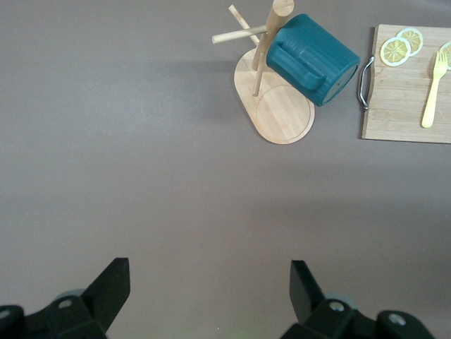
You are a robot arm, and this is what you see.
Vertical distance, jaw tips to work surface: 47 centimeters
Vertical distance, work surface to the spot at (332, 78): 29 centimeters
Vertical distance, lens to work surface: 62 centimeters
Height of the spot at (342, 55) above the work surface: 28 centimeters
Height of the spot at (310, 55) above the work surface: 28 centimeters
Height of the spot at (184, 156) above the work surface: 0 centimeters
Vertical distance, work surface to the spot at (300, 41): 27 centimeters
